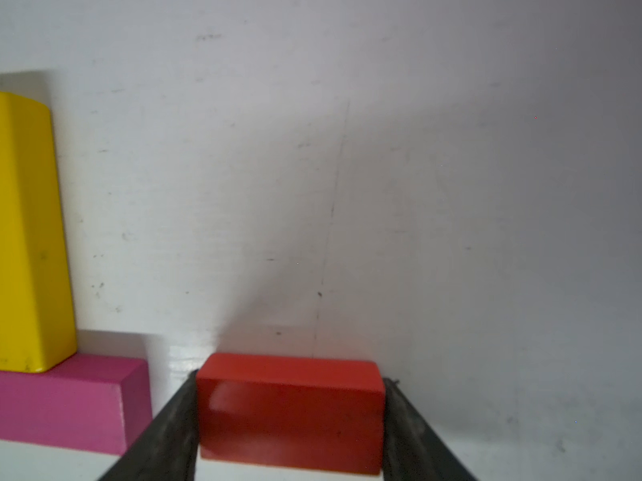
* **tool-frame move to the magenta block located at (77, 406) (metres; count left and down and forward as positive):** 0.08, 0.01, 0.00
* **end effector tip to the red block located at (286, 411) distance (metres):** 0.01
